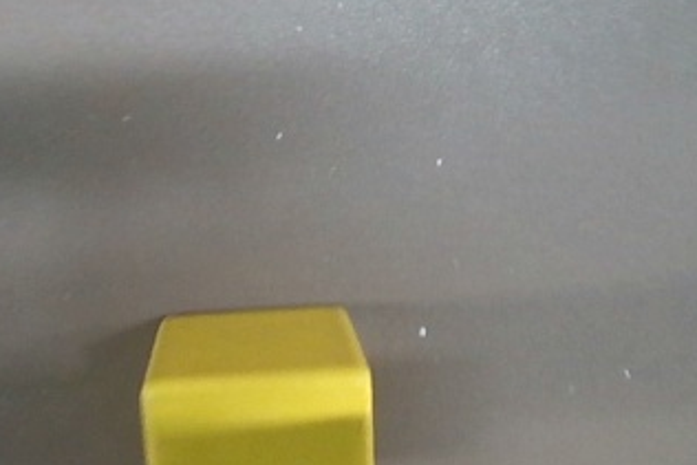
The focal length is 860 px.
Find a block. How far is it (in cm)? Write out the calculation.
Position in the image: (261, 444)
Endpoints: (144, 457), (376, 441)
Apparent span = sqrt((376 - 144)^2 + (457 - 441)^2) = 233 px
Physical span: about 5.0 cm
Distance = focal length * physical span / apparent span = 860 * 5.0 / 233 = 18.5 cm
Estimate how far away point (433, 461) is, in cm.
23.4
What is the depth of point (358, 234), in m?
0.22
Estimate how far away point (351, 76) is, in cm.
21.6
